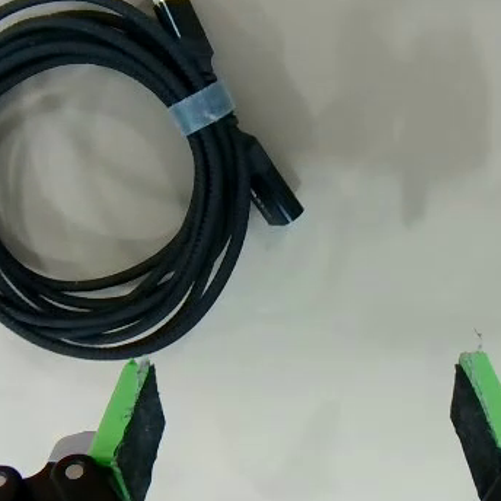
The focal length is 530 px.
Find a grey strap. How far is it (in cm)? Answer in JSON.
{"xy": [210, 105], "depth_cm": 15.7}
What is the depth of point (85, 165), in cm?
18.0
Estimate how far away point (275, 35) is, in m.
0.17
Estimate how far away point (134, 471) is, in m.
0.11
